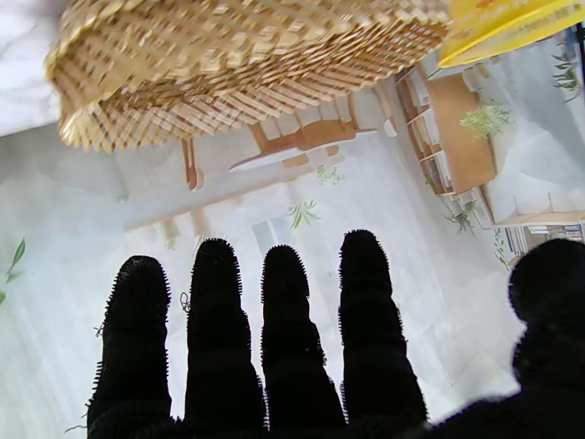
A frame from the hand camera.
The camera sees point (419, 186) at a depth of 36 inches.
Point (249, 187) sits 28 inches from the camera.
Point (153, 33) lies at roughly 7 inches from the camera.
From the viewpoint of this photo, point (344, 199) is 31 inches away.
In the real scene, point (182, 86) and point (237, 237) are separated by 16 inches, point to point.
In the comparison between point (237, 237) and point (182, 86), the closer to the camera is point (182, 86).
